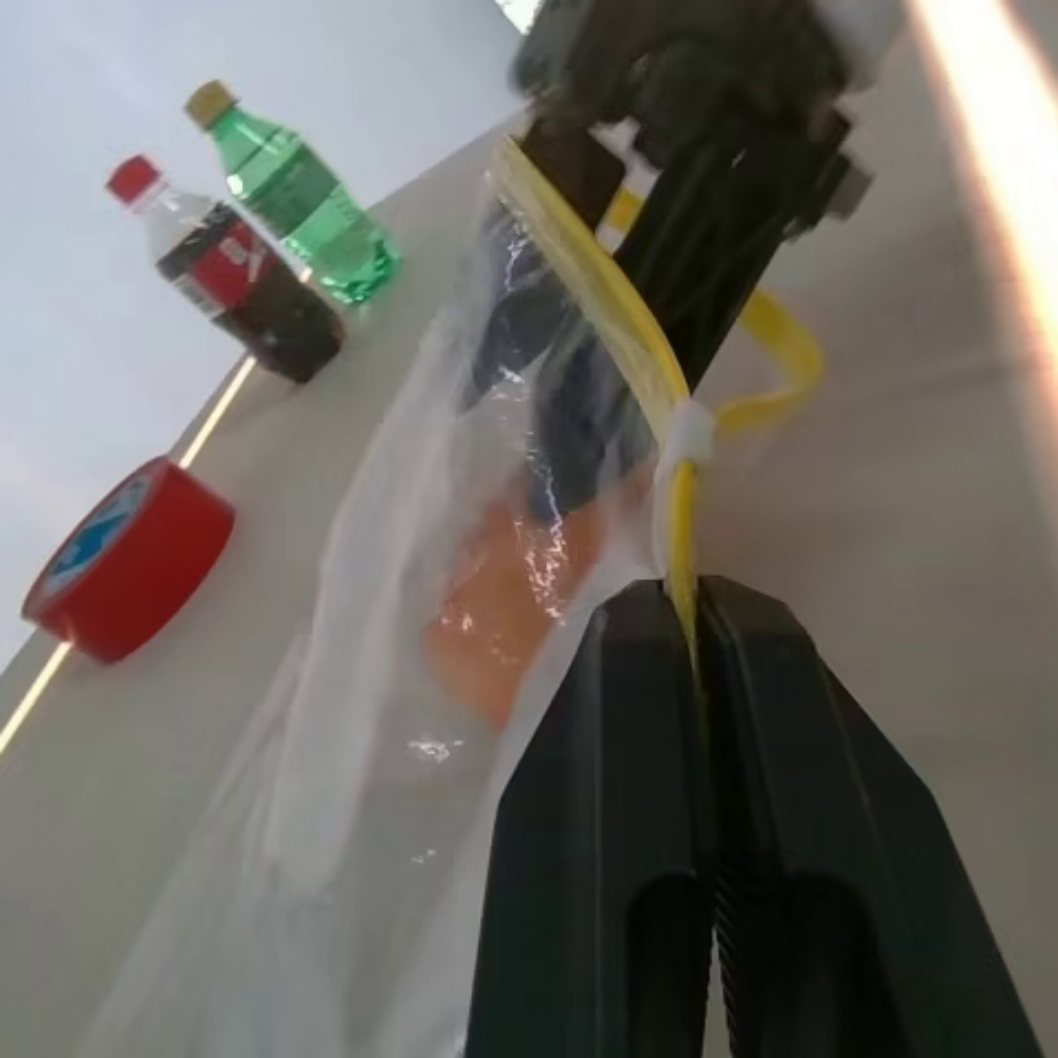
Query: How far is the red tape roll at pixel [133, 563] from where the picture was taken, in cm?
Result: 47.2cm.
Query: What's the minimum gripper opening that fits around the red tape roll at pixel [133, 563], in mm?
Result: 109mm.
